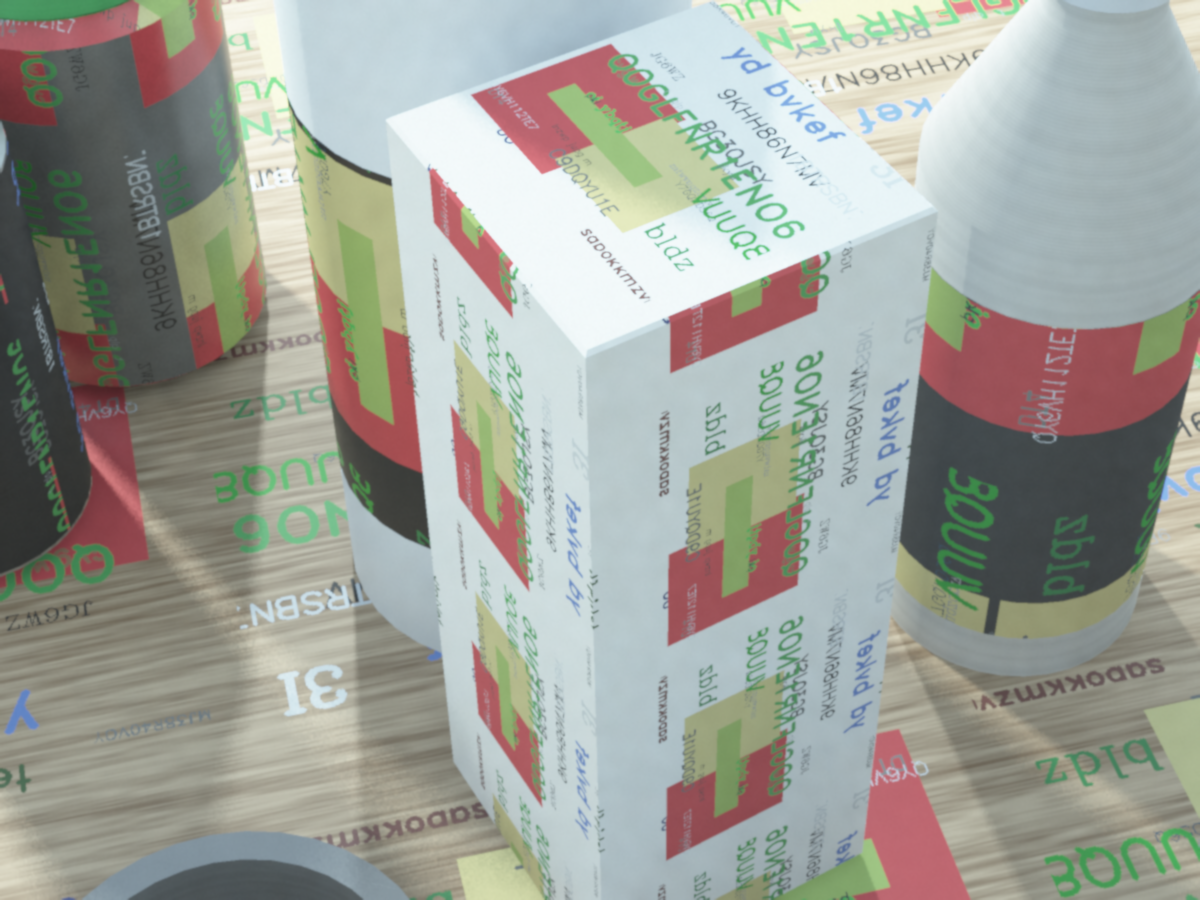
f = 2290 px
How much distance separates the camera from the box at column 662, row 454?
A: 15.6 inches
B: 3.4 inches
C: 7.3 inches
A: 15.6 inches
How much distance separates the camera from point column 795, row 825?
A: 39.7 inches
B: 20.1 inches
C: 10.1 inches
B: 20.1 inches
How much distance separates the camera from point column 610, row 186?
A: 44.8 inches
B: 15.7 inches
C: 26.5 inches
B: 15.7 inches
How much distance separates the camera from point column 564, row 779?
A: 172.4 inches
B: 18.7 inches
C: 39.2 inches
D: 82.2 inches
B: 18.7 inches
